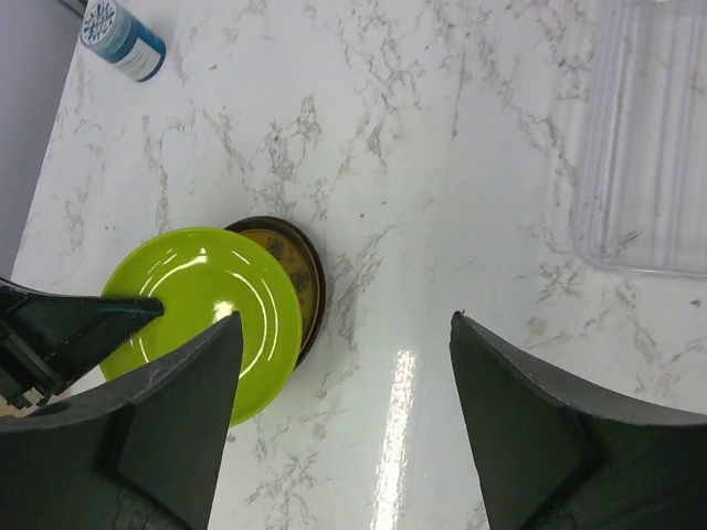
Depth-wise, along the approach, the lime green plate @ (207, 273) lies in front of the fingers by 13.6 centimetres.
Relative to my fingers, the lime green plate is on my left.
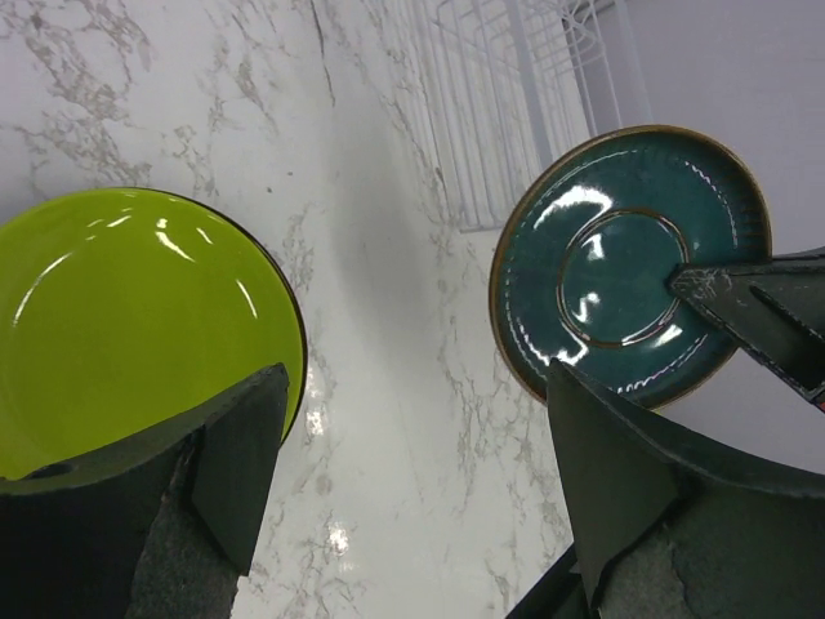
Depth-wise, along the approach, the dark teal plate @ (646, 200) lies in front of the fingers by 10.4 centimetres.
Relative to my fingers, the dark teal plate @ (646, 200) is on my right.
